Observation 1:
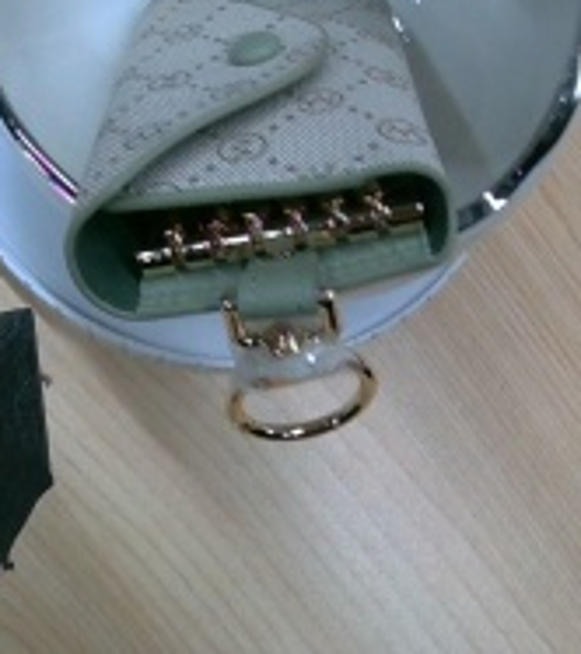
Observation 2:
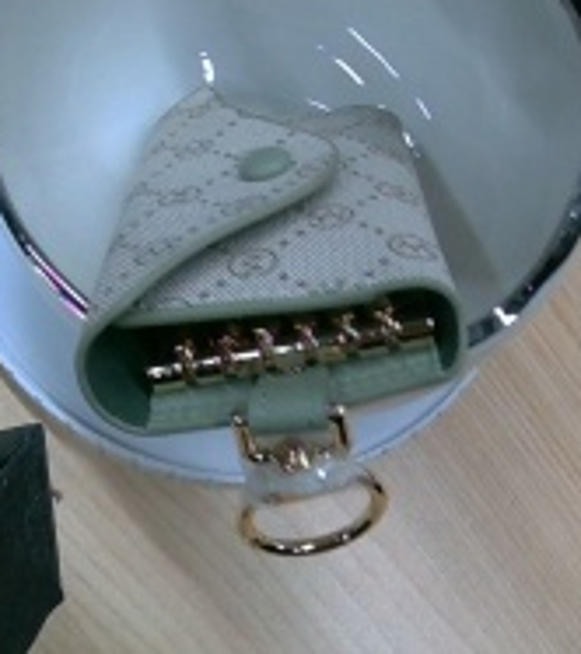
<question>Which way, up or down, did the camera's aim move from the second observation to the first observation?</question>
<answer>Down.</answer>
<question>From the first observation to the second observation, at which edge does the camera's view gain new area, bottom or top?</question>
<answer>Top.</answer>
